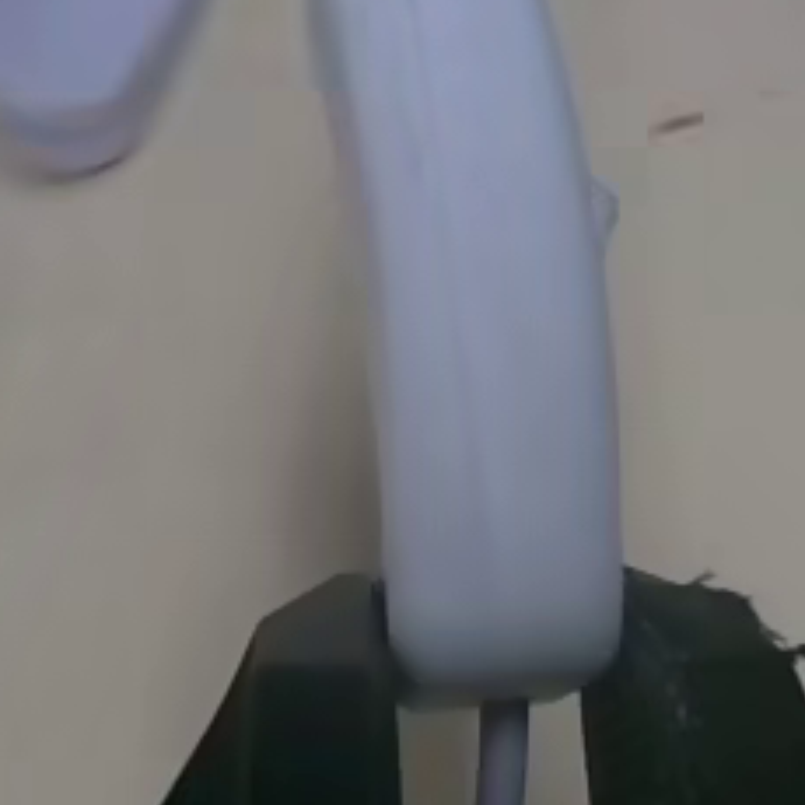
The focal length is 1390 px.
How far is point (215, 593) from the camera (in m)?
0.16
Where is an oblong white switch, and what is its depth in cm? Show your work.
Pixel: (470, 271)
Edge pixels: (371, 288), (604, 259)
Apparent span = √((604 - 371)² + (288 - 259)²) = 235 px
Physical span ≈ 1.4 cm
Depth = focal length · physical span / apparent span = 1390 · 1.4 / 235 = 8.3 cm
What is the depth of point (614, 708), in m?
0.08
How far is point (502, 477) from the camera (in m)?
0.08
